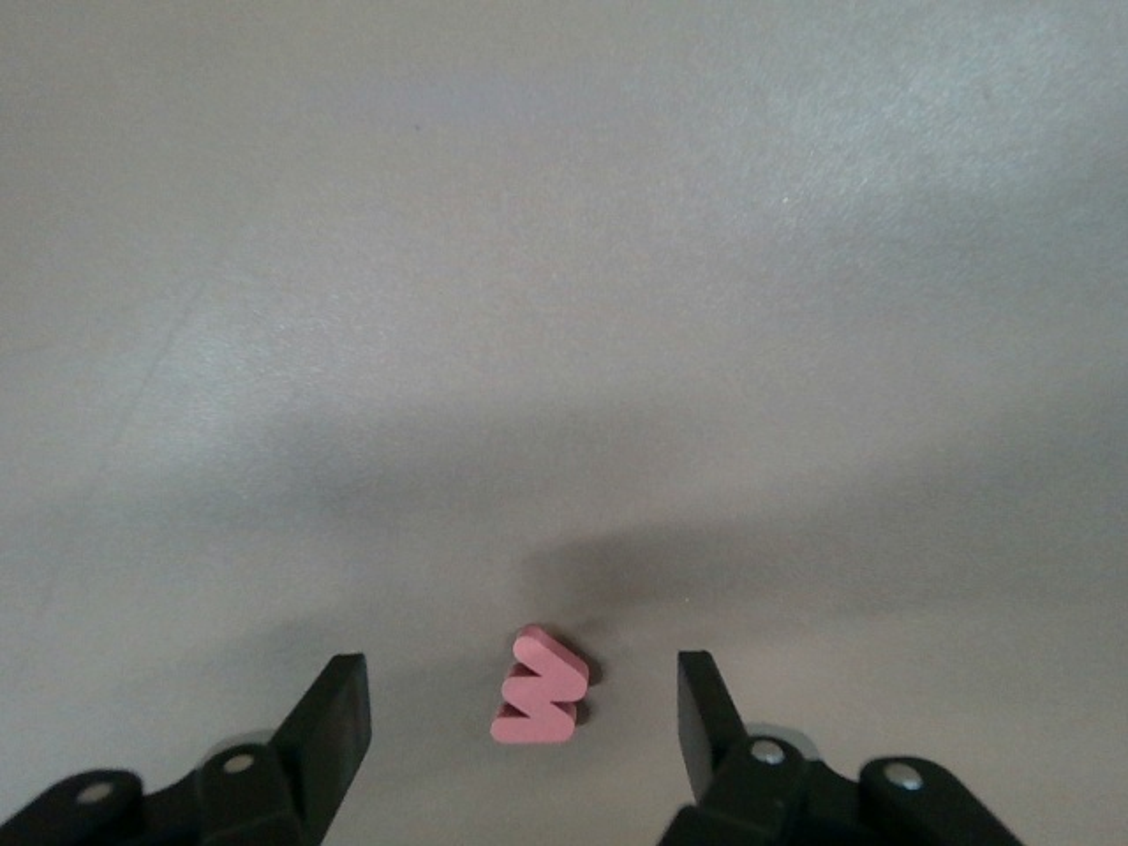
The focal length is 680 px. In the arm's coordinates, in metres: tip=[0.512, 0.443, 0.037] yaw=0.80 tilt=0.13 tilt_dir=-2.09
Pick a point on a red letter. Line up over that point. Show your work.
Red letter: at (541, 690)
Going straight down, the gripper lands at: (549, 602)
Error right in the image ≈ -0.002 m
Error up in the image ≈ -0.025 m
Image right, in the arm's axes = (cos(yaw), sin(yaw)) = (cos(0.80), sin(0.80)) = (0.697, 0.717)
Image up, in the arm's axes = (-sin(yaw), cos(yaw)) = (-0.717, 0.697)
Move = error right × image right + error up × image up = -0.002 × (0.697, 0.717) + (-0.025) × (-0.717, 0.697) = (0.017, -0.019) m
New position = tip + move = (0.512, 0.443) + (0.017, -0.019) = (0.529, 0.424) m
Distance to move = √(0.017² + (-0.019)²) = 0.025 m
Lined up before moving (within 0.02 m)? 0.025 ≥ 0.02, so no
